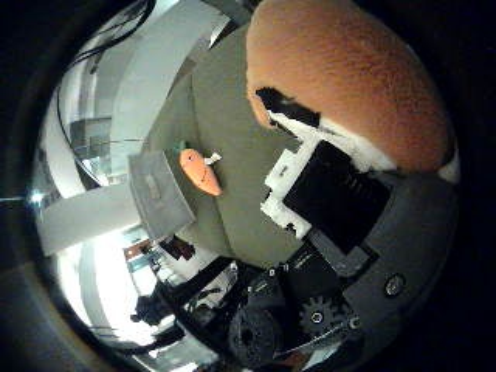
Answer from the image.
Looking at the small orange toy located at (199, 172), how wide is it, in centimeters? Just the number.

5.9

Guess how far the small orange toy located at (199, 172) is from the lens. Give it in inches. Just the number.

10.6

